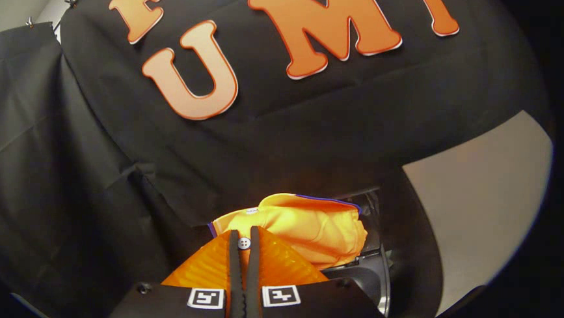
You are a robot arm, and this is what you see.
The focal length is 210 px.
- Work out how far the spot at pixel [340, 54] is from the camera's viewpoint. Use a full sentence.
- The estimated depth of the spot at pixel [340, 54] from the camera is 0.585 meters.
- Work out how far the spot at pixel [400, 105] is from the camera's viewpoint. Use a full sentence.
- The estimated depth of the spot at pixel [400, 105] from the camera is 0.668 meters.
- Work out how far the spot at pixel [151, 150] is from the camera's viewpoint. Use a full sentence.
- The estimated depth of the spot at pixel [151, 150] from the camera is 0.871 meters.
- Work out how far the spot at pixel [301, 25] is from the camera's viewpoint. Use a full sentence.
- The estimated depth of the spot at pixel [301, 25] from the camera is 0.538 meters.
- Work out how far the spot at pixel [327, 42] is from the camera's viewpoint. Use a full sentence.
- The estimated depth of the spot at pixel [327, 42] from the camera is 0.565 meters.
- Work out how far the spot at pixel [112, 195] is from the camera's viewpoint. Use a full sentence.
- The estimated depth of the spot at pixel [112, 195] from the camera is 0.721 meters.
